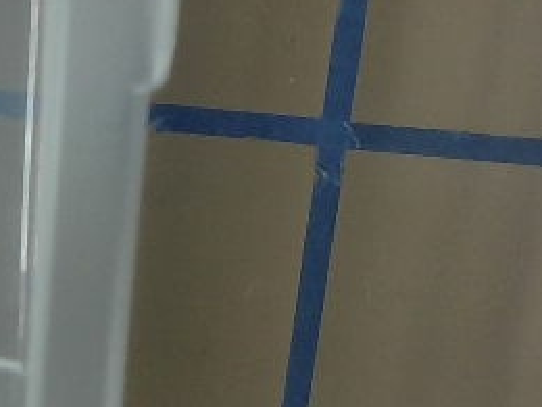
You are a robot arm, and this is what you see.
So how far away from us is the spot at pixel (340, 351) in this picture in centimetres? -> around 37.5 centimeters
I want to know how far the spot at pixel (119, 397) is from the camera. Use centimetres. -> around 37.9 centimeters
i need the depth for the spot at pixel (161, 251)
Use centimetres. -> around 35.4 centimeters
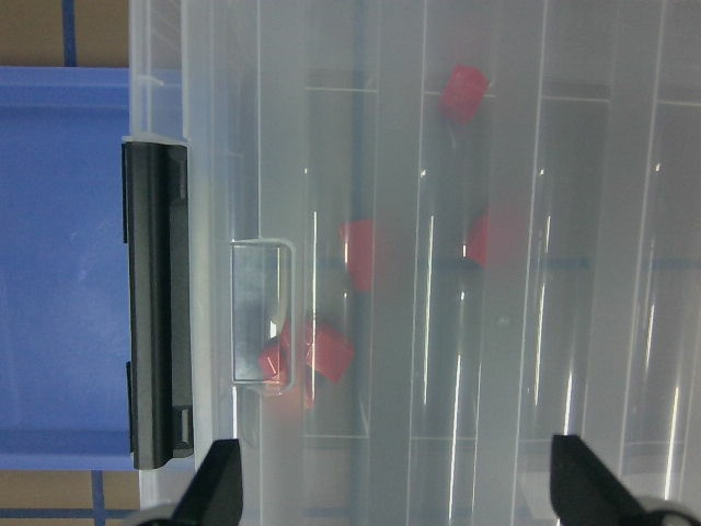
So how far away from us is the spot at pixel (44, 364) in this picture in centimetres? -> around 44.7 centimeters
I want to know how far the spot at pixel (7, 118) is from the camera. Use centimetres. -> around 41.8 centimeters
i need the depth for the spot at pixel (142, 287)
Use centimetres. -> around 26.3 centimeters
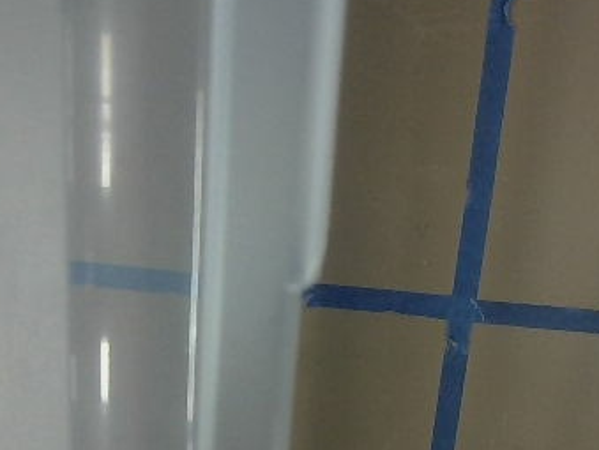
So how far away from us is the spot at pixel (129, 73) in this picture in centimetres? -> around 30.8 centimeters
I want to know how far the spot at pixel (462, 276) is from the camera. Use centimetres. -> around 31.7 centimeters
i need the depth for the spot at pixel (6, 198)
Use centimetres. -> around 32.5 centimeters
